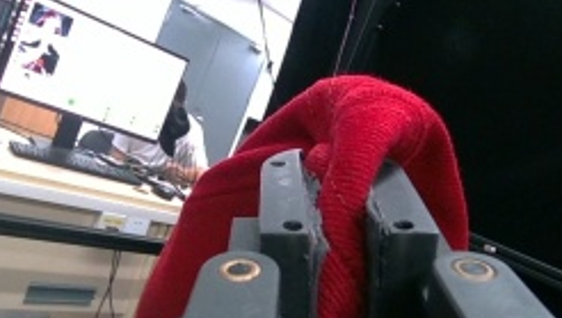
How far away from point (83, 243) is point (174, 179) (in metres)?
0.898

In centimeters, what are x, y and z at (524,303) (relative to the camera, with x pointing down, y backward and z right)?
(2.0, -6.7, 3.3)

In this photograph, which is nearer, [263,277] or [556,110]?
[263,277]

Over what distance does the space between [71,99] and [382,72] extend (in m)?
1.067

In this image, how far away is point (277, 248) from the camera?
0.084m

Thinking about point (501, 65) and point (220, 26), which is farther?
point (220, 26)

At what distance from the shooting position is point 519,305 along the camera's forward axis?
67 millimetres

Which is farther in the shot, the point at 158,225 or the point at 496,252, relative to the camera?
the point at 158,225

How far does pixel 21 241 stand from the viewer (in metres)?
1.386

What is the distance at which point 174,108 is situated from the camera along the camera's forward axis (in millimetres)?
2147

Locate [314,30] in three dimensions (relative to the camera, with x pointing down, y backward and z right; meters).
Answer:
(-0.410, -1.591, 0.106)

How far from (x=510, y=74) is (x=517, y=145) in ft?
0.591

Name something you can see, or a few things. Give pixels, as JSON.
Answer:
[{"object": "cap", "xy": [364, 136]}]

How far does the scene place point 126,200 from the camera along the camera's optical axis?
5.136 ft

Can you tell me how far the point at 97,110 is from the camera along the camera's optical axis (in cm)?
178.5

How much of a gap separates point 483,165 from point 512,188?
97 millimetres

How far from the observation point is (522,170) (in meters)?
1.174

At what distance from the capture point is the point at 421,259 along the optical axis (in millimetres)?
84
